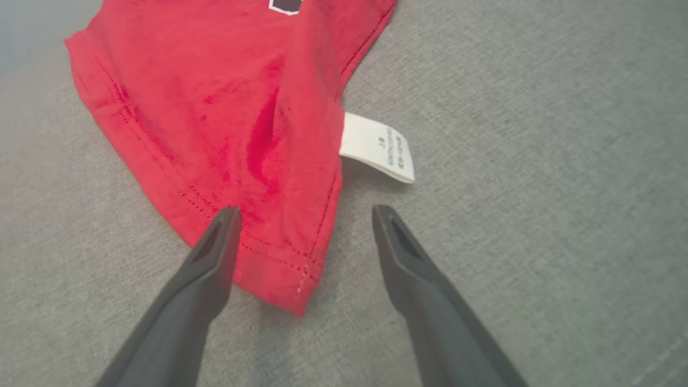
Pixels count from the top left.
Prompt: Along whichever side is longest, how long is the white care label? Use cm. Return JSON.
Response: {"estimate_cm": 3.0}

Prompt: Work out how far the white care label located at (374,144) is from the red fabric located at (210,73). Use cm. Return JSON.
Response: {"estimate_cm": 10.9}

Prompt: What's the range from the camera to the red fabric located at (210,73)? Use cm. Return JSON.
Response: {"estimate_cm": 18.3}

